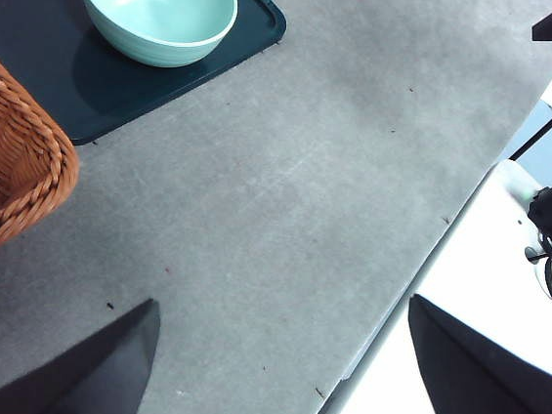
1. Which of the bowl @ (157, 13) and point (168, 412) is at the front, depth-wise?
A. the bowl @ (157, 13)
B. point (168, 412)
B
2. Verify: point (471, 331) has smaller depth from the camera than point (148, 254).
A. Yes
B. No
A
3. Could you estimate how far point (311, 71) is from the camera?
A. 174.7 centimetres
B. 89.0 centimetres
C. 23.1 centimetres
D. 45.4 centimetres
D
4. How far is point (133, 132) located from the bowl @ (157, 13)?
A. 12.8 centimetres
B. 8.8 centimetres
C. 18.6 centimetres
D. 27.1 centimetres
A
5. Depth of point (328, 144) minus depth of point (133, 132)?
A. 7.4 centimetres
B. 15.4 centimetres
A
6. Need depth of point (164, 220) from the camera.
A. 48.0 centimetres
B. 69.8 centimetres
C. 33.0 centimetres
C
